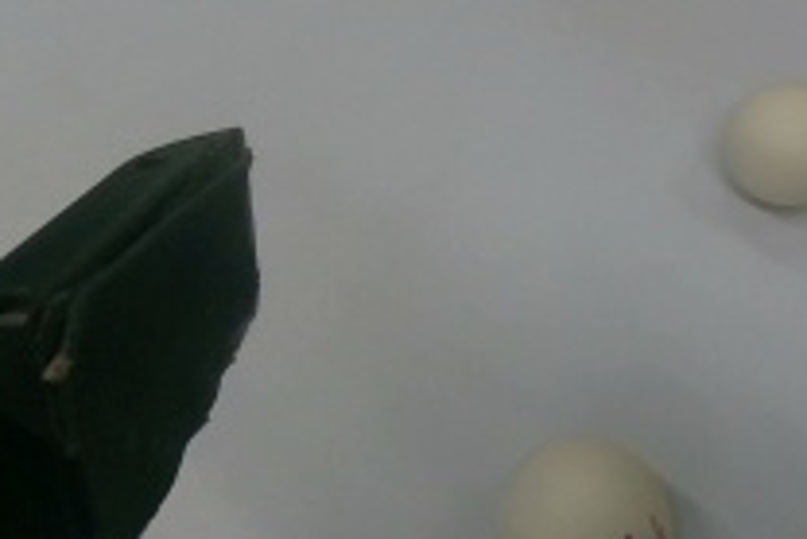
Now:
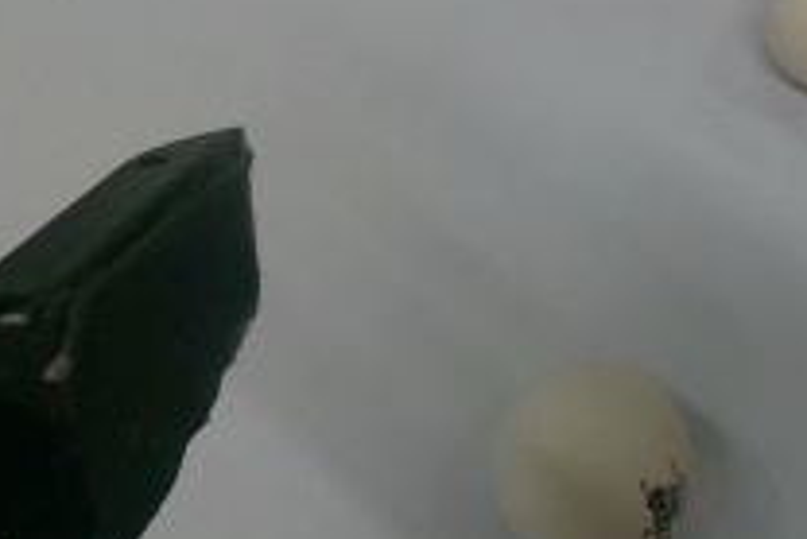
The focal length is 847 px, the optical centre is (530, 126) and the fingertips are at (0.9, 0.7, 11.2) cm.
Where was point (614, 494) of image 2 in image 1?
out of view
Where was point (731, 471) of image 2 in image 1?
out of view
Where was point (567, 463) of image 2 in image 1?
[552, 520]
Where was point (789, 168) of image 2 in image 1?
[751, 273]
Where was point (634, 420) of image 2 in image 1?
[616, 481]
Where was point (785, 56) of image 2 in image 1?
[743, 176]
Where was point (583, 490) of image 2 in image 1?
out of view
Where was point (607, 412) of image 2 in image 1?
[590, 474]
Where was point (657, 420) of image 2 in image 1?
[638, 481]
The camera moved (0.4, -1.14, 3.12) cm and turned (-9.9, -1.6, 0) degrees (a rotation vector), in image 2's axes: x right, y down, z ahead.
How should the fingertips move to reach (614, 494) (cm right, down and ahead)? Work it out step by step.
Same point in image 1: out of view, so can't triangulate
Depth by eye ~ 15.3 cm
Right of the camera = (x - centre x) * depth / focal length = (614 - 530) * 15.3 / 847 = 1.5 cm
Down from the camera = (y - centre y) * depth / focal length = (494 - 126) * 15.3 / 847 = 6.6 cm
Offset = (right, down, depth) - fingertips = (1.5, 6.6, 15.3) - (0.9, 0.7, 11.2) = (0.6, 5.9, 4.1) cm
Would closing now pinch that exact spot? no
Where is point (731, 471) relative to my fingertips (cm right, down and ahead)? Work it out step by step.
Same point in image 1: out of view, so can't triangulate
Depth by eye ~ 19.0 cm
Right of the camera = (x - centre x) * depth / focal length = (731 - 530) * 19.0 / 847 = 4.5 cm
Down from the camera = (y - centre y) * depth / focal length = (471 - 126) * 19.0 / 847 = 7.7 cm
Offset = (right, down, depth) - fingertips = (4.5, 7.7, 19.0) - (0.9, 0.7, 11.2) = (3.6, 7.0, 7.8) cm
Would closing now pinch that exact spot? no
